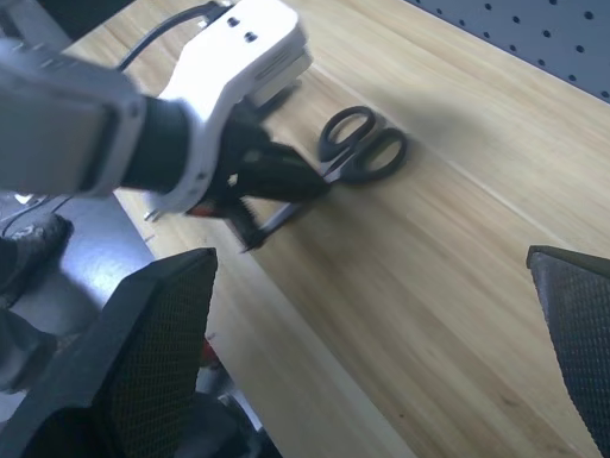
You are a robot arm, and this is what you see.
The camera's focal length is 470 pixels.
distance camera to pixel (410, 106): 34.4 cm
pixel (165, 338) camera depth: 7.6 cm
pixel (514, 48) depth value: 33.3 cm
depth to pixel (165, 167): 23.3 cm
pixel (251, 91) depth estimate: 23.6 cm
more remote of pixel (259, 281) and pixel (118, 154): pixel (259, 281)
